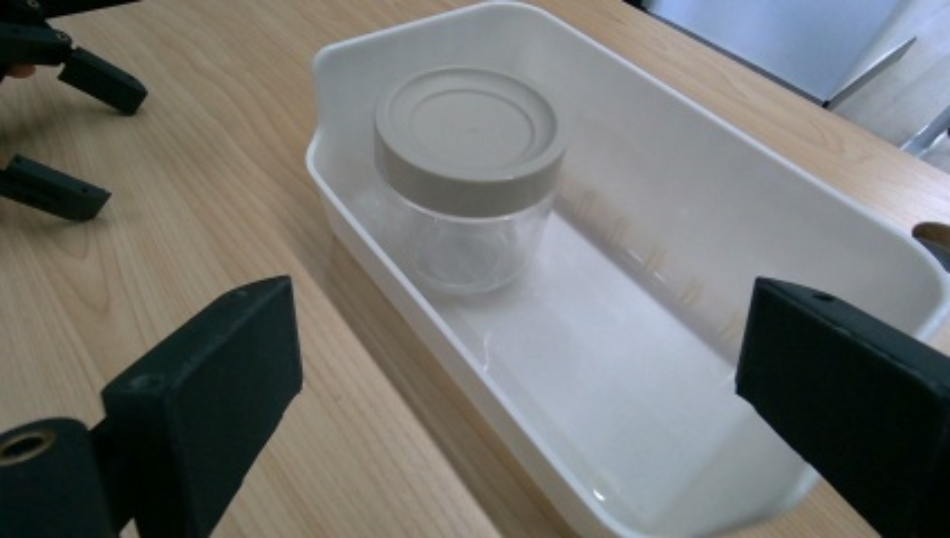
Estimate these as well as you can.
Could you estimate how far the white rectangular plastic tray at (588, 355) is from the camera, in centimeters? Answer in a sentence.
The camera is separated from the white rectangular plastic tray at (588, 355) by 23.5 cm.
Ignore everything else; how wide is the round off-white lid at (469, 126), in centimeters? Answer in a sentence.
Width-wise, the round off-white lid at (469, 126) comes in at 7.2 cm.
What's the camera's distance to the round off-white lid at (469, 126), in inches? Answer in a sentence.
The depth of the round off-white lid at (469, 126) is 7.8 in.
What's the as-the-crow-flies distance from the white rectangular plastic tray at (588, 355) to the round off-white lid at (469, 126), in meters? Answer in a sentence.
Taking depth into account, the white rectangular plastic tray at (588, 355) and the round off-white lid at (469, 126) are 0.120 m apart.
